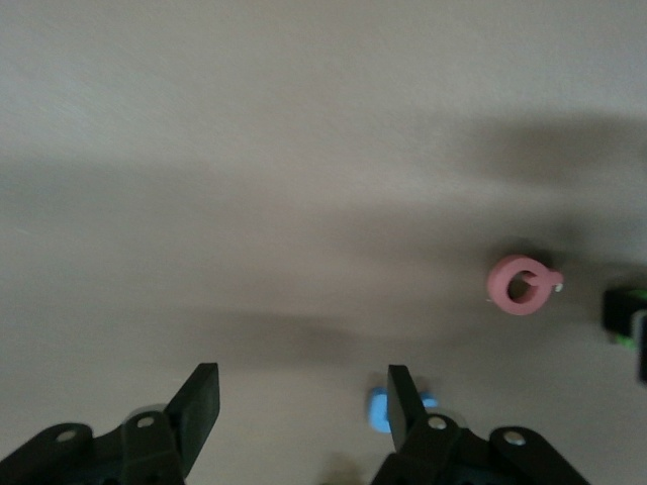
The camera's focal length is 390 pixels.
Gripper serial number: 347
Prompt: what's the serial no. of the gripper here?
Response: 347

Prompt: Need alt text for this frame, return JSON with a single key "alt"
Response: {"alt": "Wrist camera view of a robot gripper over a pale surface with a few small colorful objects"}

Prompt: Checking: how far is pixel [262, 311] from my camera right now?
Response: 21.3 cm

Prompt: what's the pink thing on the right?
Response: It's a small ring-shaped piece with a short tab sticking out of one side.

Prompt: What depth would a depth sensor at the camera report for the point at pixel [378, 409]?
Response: 21.7 cm

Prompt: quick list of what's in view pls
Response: black gripper fingers, pink ring-shaped piece, blue object, black and green object, pale surface

